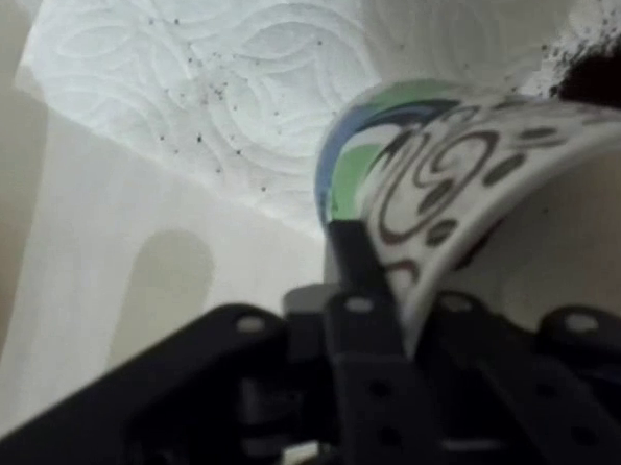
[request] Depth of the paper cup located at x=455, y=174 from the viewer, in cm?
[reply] It's roughly 14.2 centimetres from the lens.
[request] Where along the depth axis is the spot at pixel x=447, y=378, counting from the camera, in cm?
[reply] 11.7 centimetres, roughly.
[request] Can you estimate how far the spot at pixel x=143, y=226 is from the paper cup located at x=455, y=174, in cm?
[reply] Around 15.4 centimetres, point to point.
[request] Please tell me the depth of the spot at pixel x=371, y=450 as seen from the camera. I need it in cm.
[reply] I'd say 8.8 centimetres.
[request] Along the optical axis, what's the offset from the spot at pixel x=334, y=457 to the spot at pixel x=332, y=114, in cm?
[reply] 16.0 centimetres farther.
